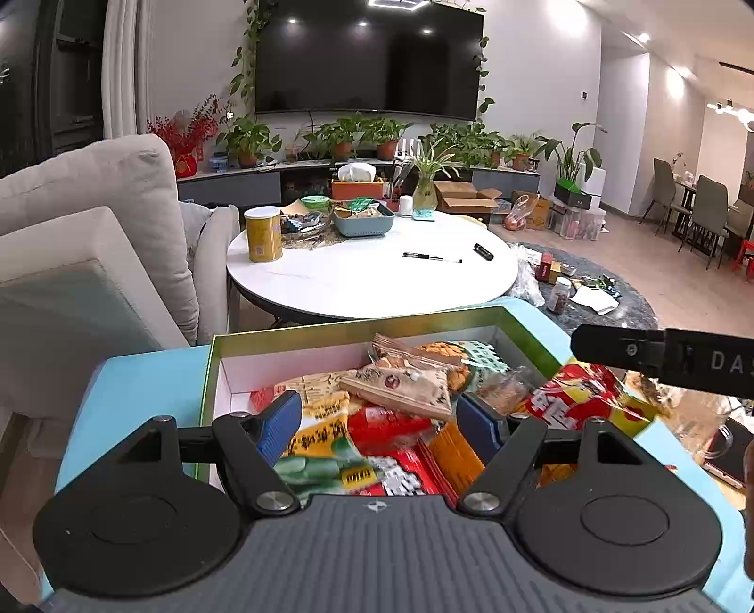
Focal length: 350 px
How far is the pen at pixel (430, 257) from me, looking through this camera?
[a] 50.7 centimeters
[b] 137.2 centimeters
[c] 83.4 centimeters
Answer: [c] 83.4 centimeters
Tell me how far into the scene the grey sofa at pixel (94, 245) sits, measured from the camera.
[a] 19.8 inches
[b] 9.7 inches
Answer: [b] 9.7 inches
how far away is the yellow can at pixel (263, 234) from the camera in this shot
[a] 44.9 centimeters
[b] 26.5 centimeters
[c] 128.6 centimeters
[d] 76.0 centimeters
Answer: [d] 76.0 centimeters
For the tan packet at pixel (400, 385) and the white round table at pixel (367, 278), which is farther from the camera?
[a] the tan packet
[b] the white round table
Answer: [b] the white round table
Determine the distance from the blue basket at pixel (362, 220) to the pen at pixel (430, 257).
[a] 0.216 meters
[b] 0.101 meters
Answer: [a] 0.216 meters
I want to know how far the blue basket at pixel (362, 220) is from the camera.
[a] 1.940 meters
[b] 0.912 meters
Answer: [b] 0.912 meters
